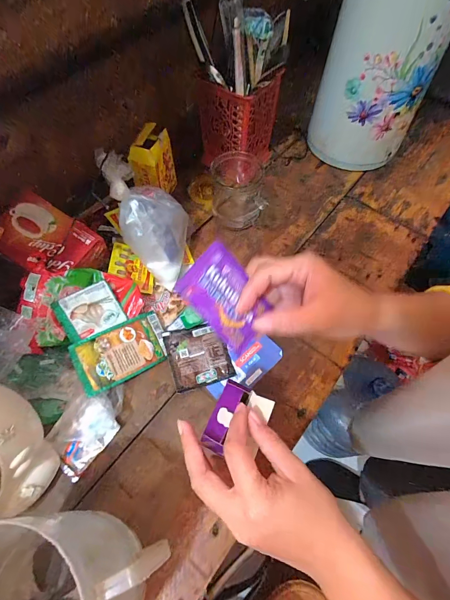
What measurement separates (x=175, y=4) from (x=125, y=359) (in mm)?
432

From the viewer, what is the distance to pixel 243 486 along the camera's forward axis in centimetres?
21.5

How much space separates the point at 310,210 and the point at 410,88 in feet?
0.66

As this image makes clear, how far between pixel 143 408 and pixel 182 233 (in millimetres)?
226

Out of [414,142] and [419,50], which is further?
[414,142]

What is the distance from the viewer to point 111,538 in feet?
0.79

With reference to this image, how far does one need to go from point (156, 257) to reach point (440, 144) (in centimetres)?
55.9

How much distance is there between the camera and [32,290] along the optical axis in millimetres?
340

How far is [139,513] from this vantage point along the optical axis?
309 millimetres

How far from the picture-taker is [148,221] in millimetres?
369

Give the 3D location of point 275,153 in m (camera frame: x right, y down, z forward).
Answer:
(0.091, -0.267, 0.561)

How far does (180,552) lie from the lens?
0.29 m

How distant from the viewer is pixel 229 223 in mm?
477

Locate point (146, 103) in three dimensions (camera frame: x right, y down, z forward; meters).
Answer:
(-0.126, -0.315, 0.495)

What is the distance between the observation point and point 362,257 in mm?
451

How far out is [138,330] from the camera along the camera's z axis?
14.80 inches

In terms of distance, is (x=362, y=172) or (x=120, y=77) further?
(x=362, y=172)

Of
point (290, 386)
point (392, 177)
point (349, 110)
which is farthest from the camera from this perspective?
point (392, 177)

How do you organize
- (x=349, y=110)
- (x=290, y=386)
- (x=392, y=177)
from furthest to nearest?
(x=392, y=177) → (x=349, y=110) → (x=290, y=386)

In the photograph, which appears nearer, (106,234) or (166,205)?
(166,205)

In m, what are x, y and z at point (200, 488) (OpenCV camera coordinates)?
(-0.018, 0.138, 0.225)

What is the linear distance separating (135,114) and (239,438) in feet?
1.72

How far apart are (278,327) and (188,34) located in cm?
40.9
